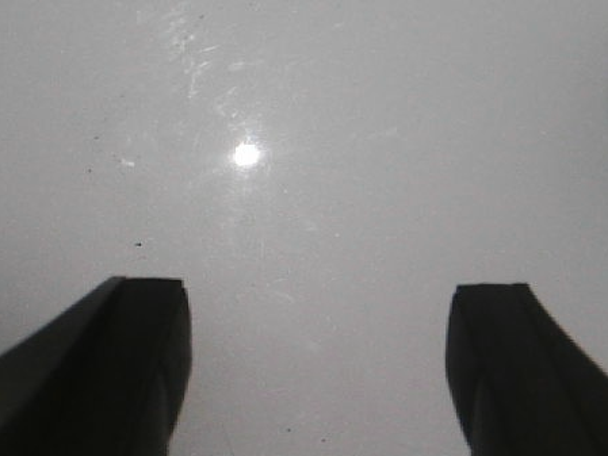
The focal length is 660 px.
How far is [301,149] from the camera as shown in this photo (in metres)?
0.359

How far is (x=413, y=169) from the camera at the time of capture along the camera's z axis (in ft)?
1.151

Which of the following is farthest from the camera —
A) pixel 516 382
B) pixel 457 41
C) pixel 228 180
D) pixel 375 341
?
pixel 457 41

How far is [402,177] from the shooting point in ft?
1.146

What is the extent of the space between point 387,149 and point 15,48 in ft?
0.754

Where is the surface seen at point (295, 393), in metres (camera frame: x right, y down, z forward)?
(-0.004, 0.074, 0.308)

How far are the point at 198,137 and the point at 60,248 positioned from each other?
0.091m

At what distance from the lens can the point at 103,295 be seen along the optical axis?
0.349 feet

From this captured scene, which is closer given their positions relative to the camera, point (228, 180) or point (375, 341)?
point (375, 341)

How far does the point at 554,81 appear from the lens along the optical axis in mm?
369

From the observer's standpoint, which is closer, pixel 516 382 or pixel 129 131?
pixel 516 382

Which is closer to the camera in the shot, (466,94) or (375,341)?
(375,341)

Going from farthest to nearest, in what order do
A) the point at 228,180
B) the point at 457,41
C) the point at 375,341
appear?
the point at 457,41 → the point at 228,180 → the point at 375,341

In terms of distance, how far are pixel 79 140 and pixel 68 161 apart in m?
0.014

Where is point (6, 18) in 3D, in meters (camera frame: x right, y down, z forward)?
(-0.182, -0.128, 0.405)

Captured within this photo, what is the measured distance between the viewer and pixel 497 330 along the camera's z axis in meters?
0.099

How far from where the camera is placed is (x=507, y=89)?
1.209ft

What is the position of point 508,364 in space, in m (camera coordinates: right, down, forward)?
(0.028, 0.019, 0.092)

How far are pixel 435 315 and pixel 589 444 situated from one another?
0.243m

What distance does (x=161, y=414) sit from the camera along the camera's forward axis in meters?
0.096

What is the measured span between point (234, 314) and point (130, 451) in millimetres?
244

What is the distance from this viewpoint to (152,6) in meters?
0.405

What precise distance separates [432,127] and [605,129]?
0.094 m
